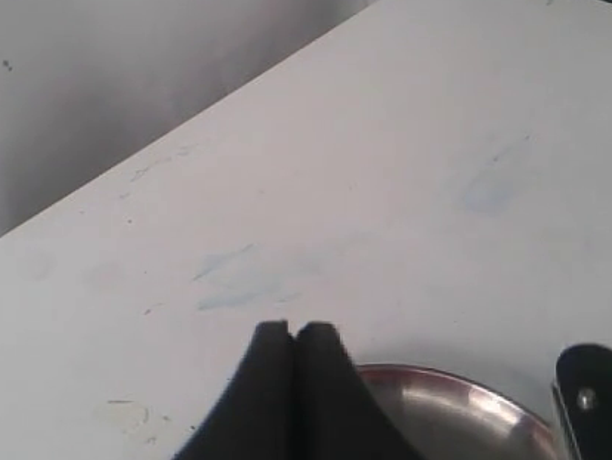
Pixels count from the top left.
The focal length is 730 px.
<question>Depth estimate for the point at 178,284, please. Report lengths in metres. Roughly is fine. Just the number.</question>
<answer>0.57</answer>
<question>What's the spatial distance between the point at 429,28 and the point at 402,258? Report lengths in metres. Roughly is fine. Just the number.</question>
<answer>0.35</answer>
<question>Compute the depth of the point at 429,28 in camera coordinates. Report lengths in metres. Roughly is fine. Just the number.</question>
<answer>0.79</answer>
